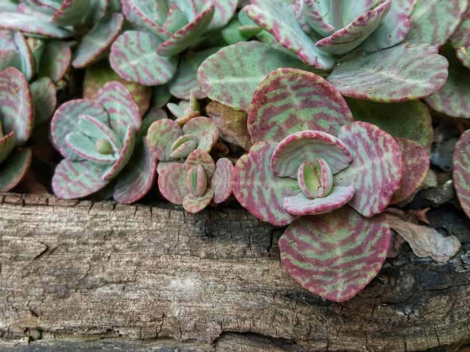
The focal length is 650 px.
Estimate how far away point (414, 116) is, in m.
0.30
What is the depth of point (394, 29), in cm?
30.1
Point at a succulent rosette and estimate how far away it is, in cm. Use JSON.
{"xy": [319, 183], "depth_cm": 28.8}
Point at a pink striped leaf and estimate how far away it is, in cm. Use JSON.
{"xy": [390, 73], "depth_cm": 28.3}
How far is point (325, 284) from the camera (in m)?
0.27
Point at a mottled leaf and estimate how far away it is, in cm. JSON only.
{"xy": [335, 251], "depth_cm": 27.5}
